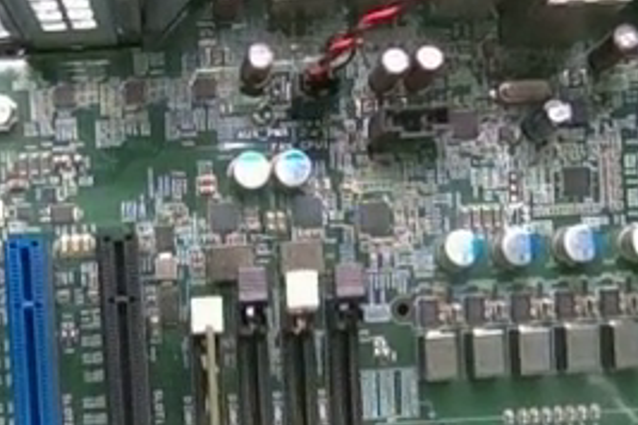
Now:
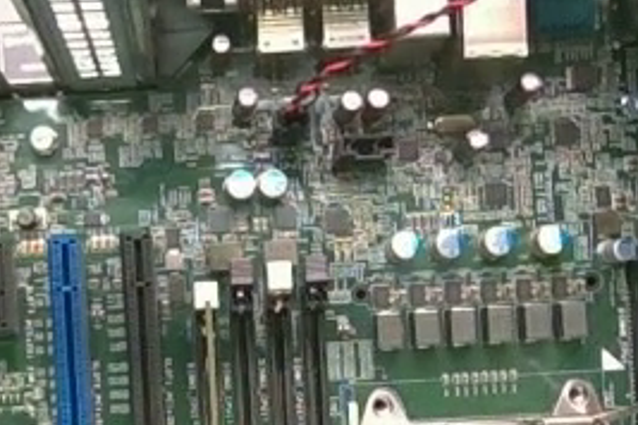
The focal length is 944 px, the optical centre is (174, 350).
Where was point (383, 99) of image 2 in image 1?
[436, 58]
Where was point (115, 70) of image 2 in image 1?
[88, 19]
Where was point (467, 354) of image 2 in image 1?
[537, 386]
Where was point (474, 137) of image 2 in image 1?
[553, 108]
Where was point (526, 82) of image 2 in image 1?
[621, 37]
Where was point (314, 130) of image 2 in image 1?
[345, 99]
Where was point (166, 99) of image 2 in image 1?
[155, 59]
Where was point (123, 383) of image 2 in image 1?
[100, 422]
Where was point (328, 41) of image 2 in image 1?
out of view
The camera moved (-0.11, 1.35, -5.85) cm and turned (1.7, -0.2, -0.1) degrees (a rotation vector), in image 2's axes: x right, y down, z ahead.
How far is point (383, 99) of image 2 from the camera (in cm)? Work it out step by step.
Match in image 1: (436, 58)
Lens distortion: small
Without the rotation = (436, 58) rotated by (-1.7, 0.2, 0.1) degrees = (438, 89)
Disparity in x = 438 - 383 = 55 px
Pixels from centre = 438 - 174 = 264 px
Depth = (focal length * move right - pixels from centre * move ahead) / disparity = (944 * (-0.11) - 264 * (-5.85)) / 55 = (-103.84 - (-1544.4)) / 55 = 1440.56 / 55 = 26.2 cm
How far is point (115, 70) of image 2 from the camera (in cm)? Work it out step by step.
Match in image 1: (88, 19)
Lens distortion: small
Without the rotation = (88, 19) rotated by (-1.7, 0.2, 0.1) degrees = (93, 50)
Disparity in x = 93 - 115 = -22 px
Pixels from centre = 93 - 174 = -81 px
Depth = (focal length * move right - pixels from centre * move ahead) / disparity = (944 * (-0.11) - (-81) * (-5.85)) / (-22) = (-103.84 - 473.85) / (-22) = -577.69 / (-22) = 26.3 cm
